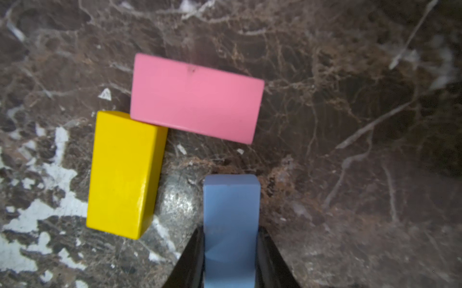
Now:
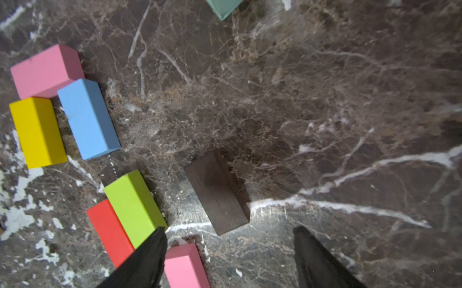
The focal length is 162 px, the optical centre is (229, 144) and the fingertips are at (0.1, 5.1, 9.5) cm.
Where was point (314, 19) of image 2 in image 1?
out of view
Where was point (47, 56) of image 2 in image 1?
[229, 82]
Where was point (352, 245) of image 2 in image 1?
out of view
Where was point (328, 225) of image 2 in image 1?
out of view
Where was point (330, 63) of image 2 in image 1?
out of view
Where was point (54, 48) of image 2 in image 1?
[253, 84]
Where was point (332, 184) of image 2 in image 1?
out of view
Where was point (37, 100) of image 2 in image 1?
[159, 134]
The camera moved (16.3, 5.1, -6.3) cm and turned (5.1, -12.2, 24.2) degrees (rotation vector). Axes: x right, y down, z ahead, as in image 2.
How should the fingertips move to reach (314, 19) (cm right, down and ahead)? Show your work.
Same point in image 1: out of view, so can't triangulate
Depth by eye: about 11.3 cm
Right of the camera: about 6.0 cm
Down from the camera: about -8.2 cm
Offset = (right, down, depth) - fingertips = (6.0, -8.2, 11.3) - (0.1, 5.1, 9.5) = (5.9, -13.3, 1.8) cm
Is that point where the fingertips would close? no
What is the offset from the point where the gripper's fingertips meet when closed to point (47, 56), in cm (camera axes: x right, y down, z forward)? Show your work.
Same point in image 1: (229, 82)
Lens distortion: small
With the camera's turn undone = (229, 82) rotated by (-5.1, 12.2, -24.2) degrees = (240, 96)
Disparity in x = 240 - 47 = 193 px
Pixels from centre = 240 - 229 = 11 px
Depth = (focal length * move right - pixels from centre * move ahead) / disparity = (162 * 16.3 - 11 * (-6.3)) / 193 = (2640.6 - (-69.3)) / 193 = 2709.9 / 193 = 14.0 cm
Right of the camera: about -15.8 cm
Down from the camera: about -7.2 cm
Offset = (right, down, depth) - fingertips = (-15.8, -7.2, 14.0) - (0.1, 5.1, 9.5) = (-15.9, -12.3, 4.5) cm
Is that point where the fingertips would close? no
